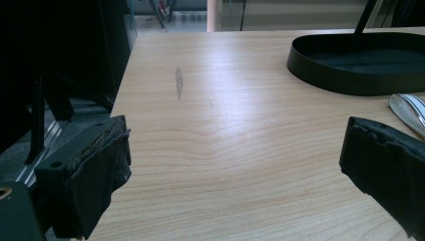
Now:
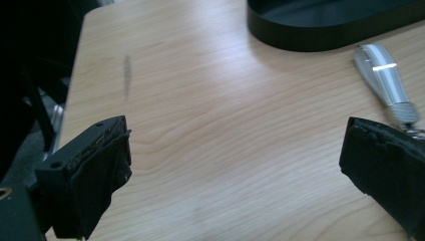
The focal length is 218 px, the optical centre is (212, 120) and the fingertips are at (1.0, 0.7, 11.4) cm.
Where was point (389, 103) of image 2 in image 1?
out of view
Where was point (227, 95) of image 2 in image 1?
[276, 112]
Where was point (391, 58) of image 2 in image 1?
out of view
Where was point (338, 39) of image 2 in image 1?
[374, 88]
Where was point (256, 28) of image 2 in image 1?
[296, 68]
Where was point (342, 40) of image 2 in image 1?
[377, 89]
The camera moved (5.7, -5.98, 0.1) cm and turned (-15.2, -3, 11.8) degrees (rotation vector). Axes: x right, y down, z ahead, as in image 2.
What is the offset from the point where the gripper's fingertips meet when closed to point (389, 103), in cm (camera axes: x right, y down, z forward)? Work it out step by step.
Same point in image 1: out of view, so can't triangulate
Depth ≈ 17.2 cm
Right of the camera = (x − centre x) × depth / focal length = (389 − 212) × 17.2 / 218 = 14.0 cm
Down from the camera = (y − centre y) × depth / focal length = (103 − 120) × 17.2 / 218 = -1.3 cm
From the fingertips = (right, down, depth) − fingertips = (14.0, -1.3, 17.2) − (1.0, 0.7, 11.4) = (13.0, -2.0, 5.8) cm
Between the fingers? no
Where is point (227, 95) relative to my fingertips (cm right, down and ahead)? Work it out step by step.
Same point in image 1: (276, 112)
Lens distortion: small
With the camera's turn undone = (276, 112) rotated by (15.2, 3, -11.8) degrees = (283, 36)
Disparity in y = 36 − 95 = -59 px
Pixels from centre = 36 − 120 = -84 px
Depth = (focal length × move down − pixels from centre × move ahead) / disparity = (218 × (-5.98) − (-84) × 0.1) / (-59) = (-1303.64 − (-8.4)) / (-59) = -1295.24 / (-59) = 22.0 cm
Right of the camera = (x − centre x) × depth / focal length = (227 − 212) × 22.0 / 218 = 1.5 cm
Down from the camera = (y − centre y) × depth / focal length = (95 − 120) × 22.0 / 218 = -2.5 cm
From the fingertips = (right, down, depth) − fingertips = (1.5, -2.5, 22.0) − (1.0, 0.7, 11.4) = (0.5, -3.2, 10.6) cm
Between the fingers? no
